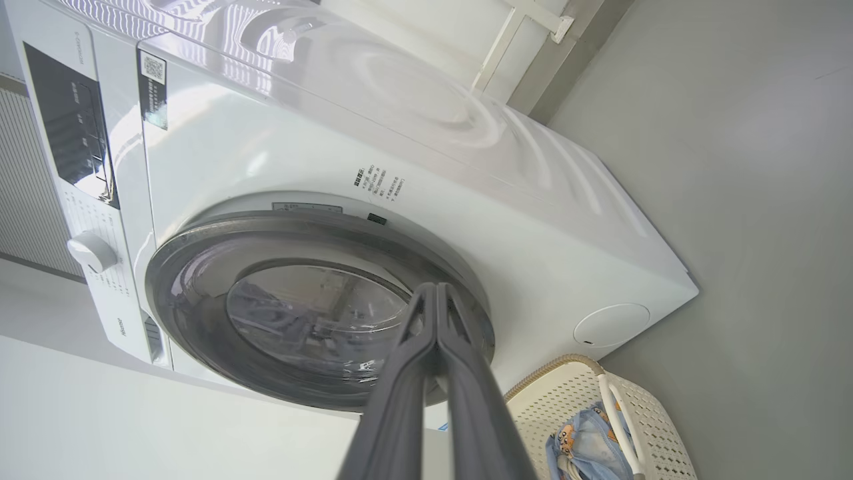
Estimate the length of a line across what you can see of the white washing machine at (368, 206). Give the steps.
Real size ~ 81.8 cm
Opposite edges: (62, 206), (635, 206)
Size in pixels = 635 - 62 = 573 px
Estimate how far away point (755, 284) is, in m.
0.390
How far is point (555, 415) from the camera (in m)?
0.560
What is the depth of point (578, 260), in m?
0.387
